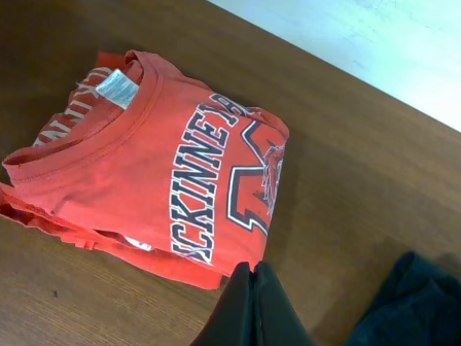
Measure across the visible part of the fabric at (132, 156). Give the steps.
Physical span ≈ 24.8 cm
Opposite edges: (47, 126), (273, 206)
Apparent span = √((273 − 47)² + (206 − 126)²) = 240 px
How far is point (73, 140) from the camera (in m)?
0.304
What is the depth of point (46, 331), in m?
0.318
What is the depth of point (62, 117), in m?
0.344
